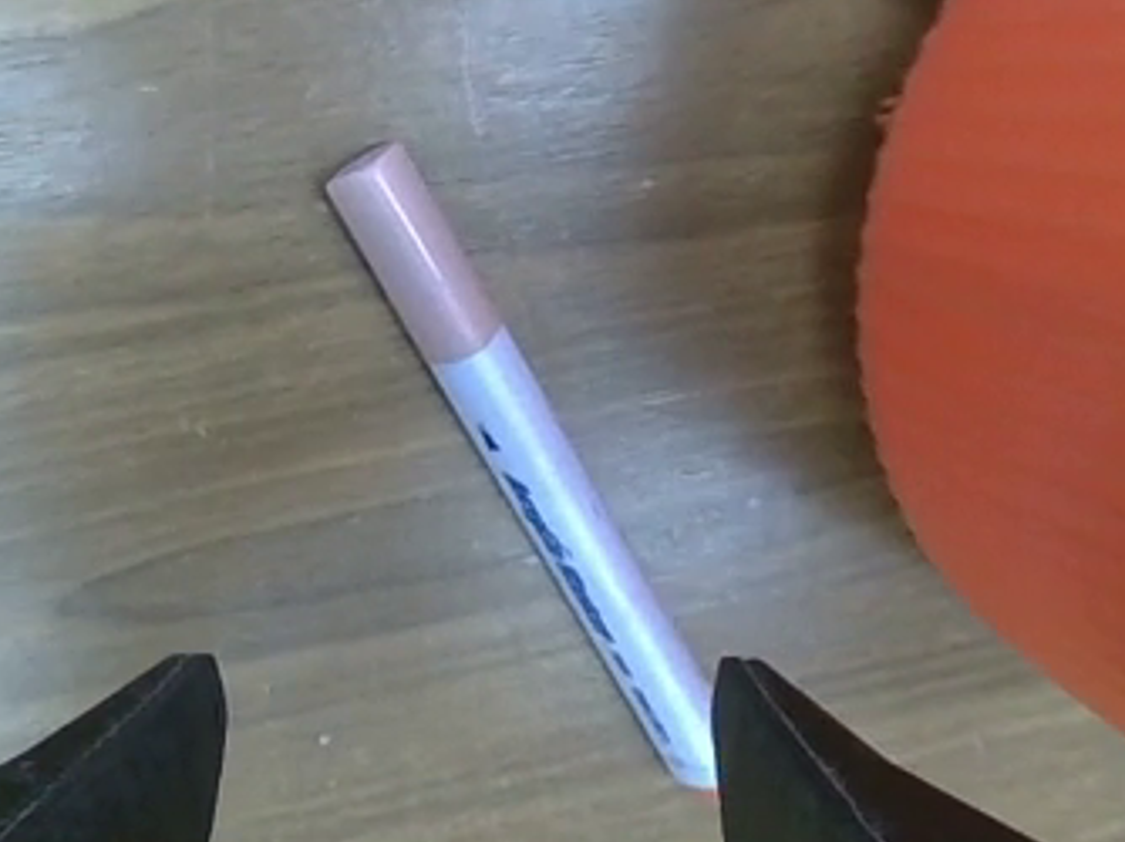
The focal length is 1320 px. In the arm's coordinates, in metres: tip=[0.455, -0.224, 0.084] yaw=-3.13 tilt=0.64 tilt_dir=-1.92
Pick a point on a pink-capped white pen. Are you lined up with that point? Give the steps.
Pink-capped white pen: at (530, 493)
Going straight down, the gripper lands at: (378, 539)
Gap right in the image: about 0.021 m
Gap up in the image: about 0.008 m
Image right, in the arm's axes = (cos(yaw), sin(yaw)) = (cos(-3.13), sin(-3.13)) = (-1.000, -0.012)
Image up, in the arm's axes = (-sin(yaw), cos(yaw)) = (0.012, -1.000)
Move = gap right * image right + gap up * image up = 0.021 * (-1.000, -0.012) + 0.008 * (0.012, -1.000) = (-0.021, -0.008) m
Target = tip + move = (0.455, -0.224) + (-0.021, -0.008) = (0.434, -0.232) m
Distance to move = sqrt((-0.021)^2 + (-0.008)^2) = 0.022 m
Lined up (within 0.02 m)? 0.022 >= 0.02, so no
